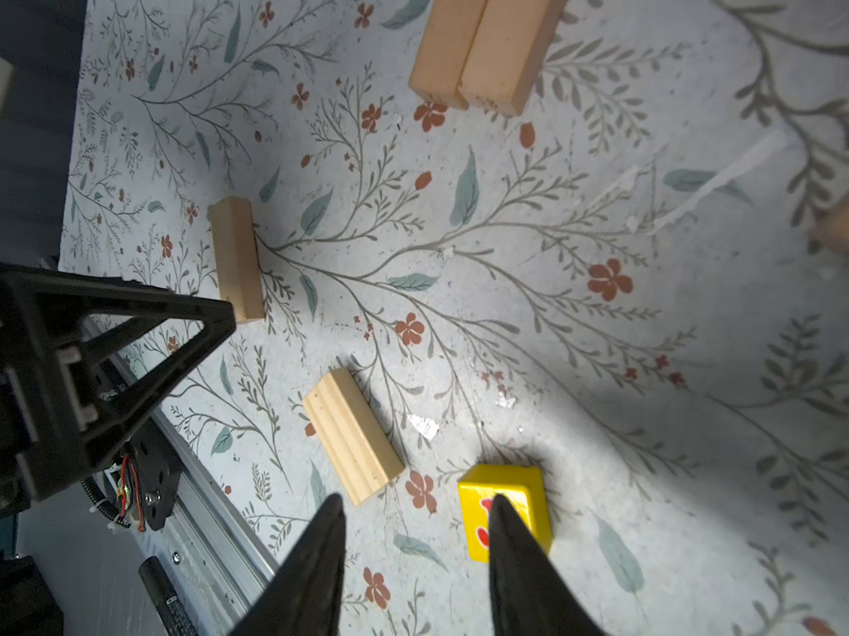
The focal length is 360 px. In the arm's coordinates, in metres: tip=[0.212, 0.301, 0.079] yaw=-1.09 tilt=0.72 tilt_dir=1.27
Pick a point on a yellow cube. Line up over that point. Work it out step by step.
Yellow cube: pixel (486, 480)
Spot straight below the gripper: (499, 437)
Offset right in the image ~ 0.000 m
Offset up in the image ~ -0.011 m
Image right, in the arm's axes = (cos(yaw), sin(yaw)) = (cos(-1.09), sin(-1.09)) = (0.462, -0.887)
Image up, in the arm's axes = (-sin(yaw), cos(yaw)) = (0.887, 0.462)
Move = offset right * image right + offset up * image up = 0.000 * (0.462, -0.887) + (-0.011) * (0.887, 0.462) = (-0.010, -0.005) m
New position = tip + move = (0.212, 0.301) + (-0.010, -0.005) = (0.202, 0.296) m
Length of the move = sqrt((-0.010)**2 + (-0.005)**2) = 0.011 m
Lined up to begin with (within 0.02 m)? 0.011 < 0.02, so yes
